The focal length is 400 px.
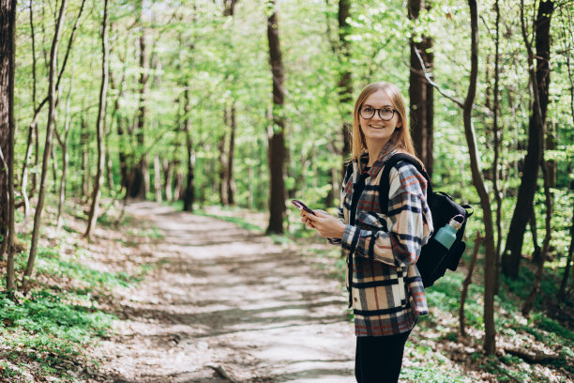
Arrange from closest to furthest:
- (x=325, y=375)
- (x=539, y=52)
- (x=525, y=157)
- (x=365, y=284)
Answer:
(x=365, y=284) < (x=325, y=375) < (x=539, y=52) < (x=525, y=157)

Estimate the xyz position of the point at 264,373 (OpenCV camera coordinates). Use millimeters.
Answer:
(-247, 2031, 4527)

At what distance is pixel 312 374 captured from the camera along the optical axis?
4.43 meters

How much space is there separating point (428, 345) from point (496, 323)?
231 centimetres

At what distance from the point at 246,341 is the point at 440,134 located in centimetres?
878

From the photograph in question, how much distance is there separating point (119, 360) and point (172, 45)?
13513mm

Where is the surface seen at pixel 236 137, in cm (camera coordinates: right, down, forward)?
(-342, -368, 2761)

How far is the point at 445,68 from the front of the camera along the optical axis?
10250mm

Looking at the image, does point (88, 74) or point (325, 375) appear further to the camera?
point (88, 74)

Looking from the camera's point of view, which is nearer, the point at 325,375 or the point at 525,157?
the point at 325,375

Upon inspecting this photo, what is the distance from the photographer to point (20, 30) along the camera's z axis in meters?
7.06

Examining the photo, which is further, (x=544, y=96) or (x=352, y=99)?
(x=352, y=99)

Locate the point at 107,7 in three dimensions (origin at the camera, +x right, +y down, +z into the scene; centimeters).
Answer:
(-340, -349, 766)

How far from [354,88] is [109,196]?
9459 millimetres

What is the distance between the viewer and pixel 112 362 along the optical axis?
14.4 feet

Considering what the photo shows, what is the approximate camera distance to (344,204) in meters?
2.44

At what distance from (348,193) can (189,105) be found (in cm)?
1695

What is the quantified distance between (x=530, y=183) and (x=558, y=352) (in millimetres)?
4427

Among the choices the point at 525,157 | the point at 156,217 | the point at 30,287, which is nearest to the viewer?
the point at 30,287

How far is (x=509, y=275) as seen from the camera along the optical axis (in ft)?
35.6

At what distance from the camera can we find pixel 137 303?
21.6ft

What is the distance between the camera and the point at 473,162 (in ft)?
17.4

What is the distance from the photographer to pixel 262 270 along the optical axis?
9.70m
